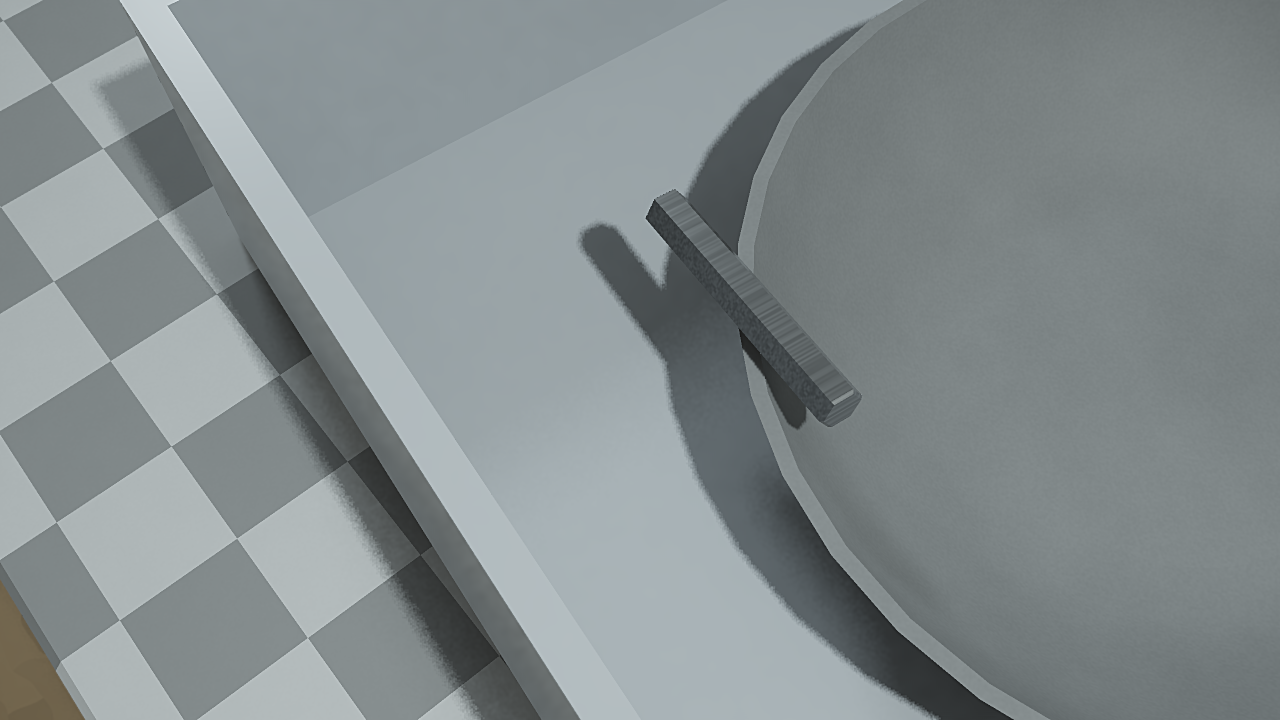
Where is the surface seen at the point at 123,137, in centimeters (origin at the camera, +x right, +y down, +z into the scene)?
(-12.4, -5.3, 30.9)

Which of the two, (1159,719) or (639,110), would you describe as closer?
(1159,719)

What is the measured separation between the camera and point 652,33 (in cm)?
31.6

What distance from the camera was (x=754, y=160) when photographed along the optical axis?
0.300 meters

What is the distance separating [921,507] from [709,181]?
94 mm

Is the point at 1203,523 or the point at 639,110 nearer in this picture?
the point at 1203,523

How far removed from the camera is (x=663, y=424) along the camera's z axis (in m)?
0.267

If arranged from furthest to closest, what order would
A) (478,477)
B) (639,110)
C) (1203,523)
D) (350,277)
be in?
(639,110) → (350,277) → (1203,523) → (478,477)

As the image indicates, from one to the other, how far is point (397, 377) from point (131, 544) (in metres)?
0.101

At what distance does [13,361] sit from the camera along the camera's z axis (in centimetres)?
28.0

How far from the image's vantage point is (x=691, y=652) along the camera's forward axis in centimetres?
24.4

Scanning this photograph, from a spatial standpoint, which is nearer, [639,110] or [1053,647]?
[1053,647]

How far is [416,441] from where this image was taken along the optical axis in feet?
0.612

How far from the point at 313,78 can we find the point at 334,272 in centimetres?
7.7

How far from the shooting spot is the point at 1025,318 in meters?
0.274

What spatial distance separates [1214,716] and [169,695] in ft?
0.621

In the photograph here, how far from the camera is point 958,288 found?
277 millimetres

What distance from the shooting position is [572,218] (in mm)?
292

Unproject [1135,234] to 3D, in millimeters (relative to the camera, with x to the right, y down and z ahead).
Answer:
(109, -28, 284)

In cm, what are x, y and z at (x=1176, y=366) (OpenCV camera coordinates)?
(11.2, 0.1, 26.8)

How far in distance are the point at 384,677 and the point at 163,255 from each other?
4.46 inches

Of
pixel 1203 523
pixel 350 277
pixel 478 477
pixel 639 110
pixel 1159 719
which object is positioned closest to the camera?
pixel 478 477

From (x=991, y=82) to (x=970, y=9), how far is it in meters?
0.017
